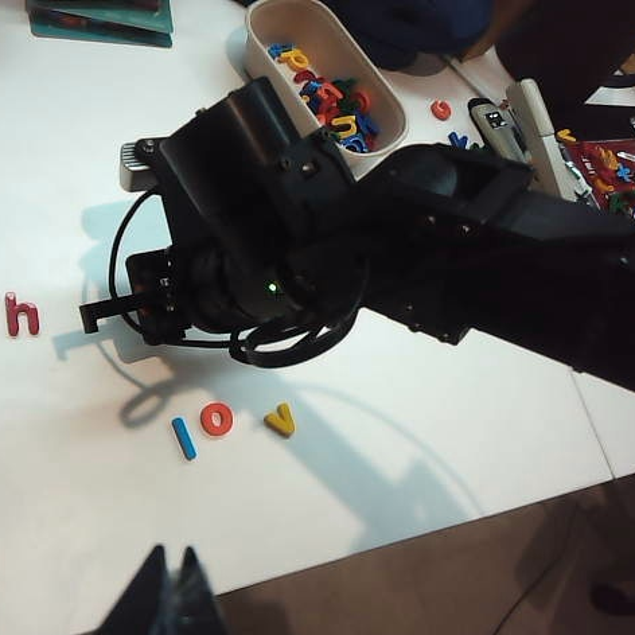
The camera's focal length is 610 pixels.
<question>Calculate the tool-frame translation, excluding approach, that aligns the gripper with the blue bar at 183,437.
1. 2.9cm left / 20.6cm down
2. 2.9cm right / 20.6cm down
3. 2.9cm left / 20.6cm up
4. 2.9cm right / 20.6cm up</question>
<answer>1</answer>
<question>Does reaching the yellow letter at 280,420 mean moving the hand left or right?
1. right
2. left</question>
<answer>1</answer>
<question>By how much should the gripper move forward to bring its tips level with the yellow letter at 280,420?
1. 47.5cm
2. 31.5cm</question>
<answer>2</answer>
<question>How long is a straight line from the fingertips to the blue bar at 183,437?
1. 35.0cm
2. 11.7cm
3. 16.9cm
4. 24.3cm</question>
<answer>1</answer>
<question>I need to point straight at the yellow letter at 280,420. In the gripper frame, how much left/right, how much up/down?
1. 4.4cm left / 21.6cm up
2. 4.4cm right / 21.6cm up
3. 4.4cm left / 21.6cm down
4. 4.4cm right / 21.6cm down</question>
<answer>4</answer>
